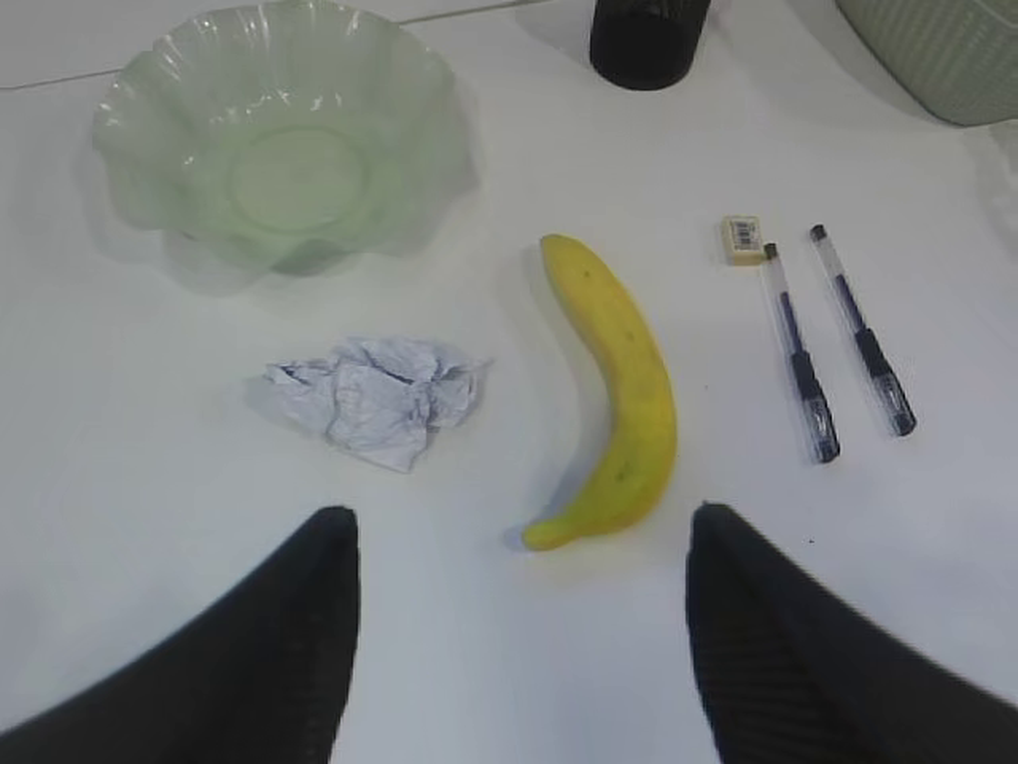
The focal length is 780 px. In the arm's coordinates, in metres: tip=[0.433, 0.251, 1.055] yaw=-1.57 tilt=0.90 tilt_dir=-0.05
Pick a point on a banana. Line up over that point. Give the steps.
Banana: pixel (619, 395)
Going straight down, the gripper lands at: (480, 735)
Gap right in the image ≈ 0.070 m
Gap up in the image ≈ 0.161 m
Image right, in the arm's axes = (cos(yaw), sin(yaw)) = (cos(-1.57), sin(-1.57)) = (0.001, -1.000)
Image up, in the arm's axes = (-sin(yaw), cos(yaw)) = (1.000, 0.001)
Move = gap right × image right + gap up × image up = 0.070 × (0.001, -1.000) + 0.161 × (1.000, 0.001) = (0.161, -0.070) m
Goal = tip + move = (0.433, 0.251) + (0.161, -0.070) = (0.594, 0.181) m
Length of the move = √(0.161² + (-0.070)²) = 0.176 m
Lined up before the move (within 0.02 m)? 0.176 ≥ 0.02, so no
